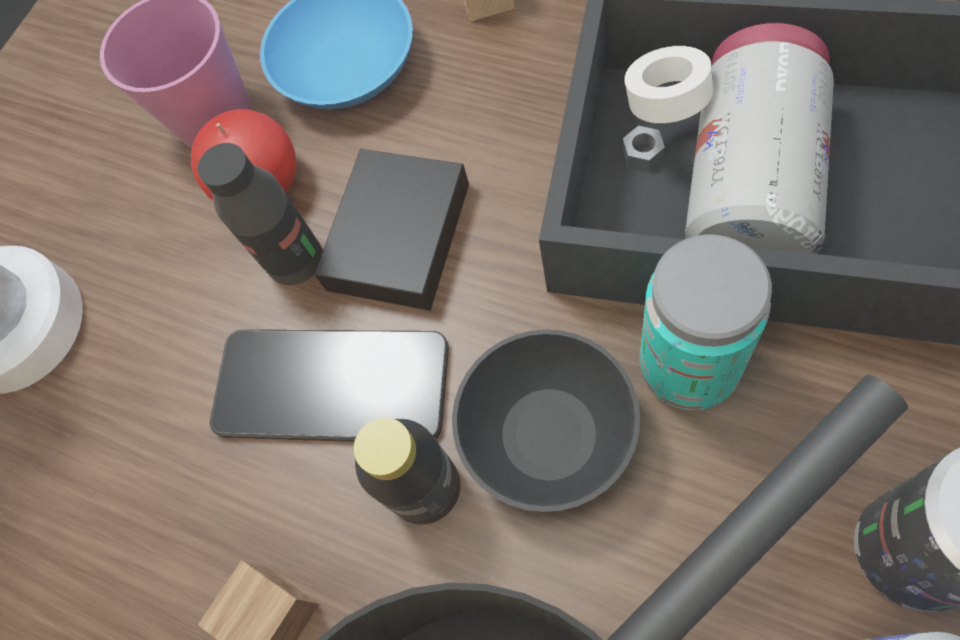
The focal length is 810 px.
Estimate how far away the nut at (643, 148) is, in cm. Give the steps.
Real span ≈ 2.7 cm
Endpoints: (623, 148), (663, 148)
Span in the image = 663 − 623 = 40 px
Depth = focal length × real span / span in the image = 810 × 2.7 / 40 = 54.7 cm
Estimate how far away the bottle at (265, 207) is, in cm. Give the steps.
Real span ≈ 4.1 cm
Endpoints: (234, 234), (284, 191)
Span in the image = √((284 − 234)² + (234 − 191)²) = 66 px
Depth = focal length × real span / span in the image = 810 × 4.1 / 66 = 50.3 cm
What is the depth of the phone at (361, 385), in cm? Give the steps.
Real span ≈ 15.8 cm
Endpoints: (217, 384), (445, 386)
Span in the image = √((445 − 217)² + (386 − 384)²) = 228 px
Depth = focal length × real span / span in the image = 810 × 15.8 / 228 = 56.1 cm
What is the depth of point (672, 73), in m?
0.535
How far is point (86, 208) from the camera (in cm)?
63.8
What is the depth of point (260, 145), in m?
0.561
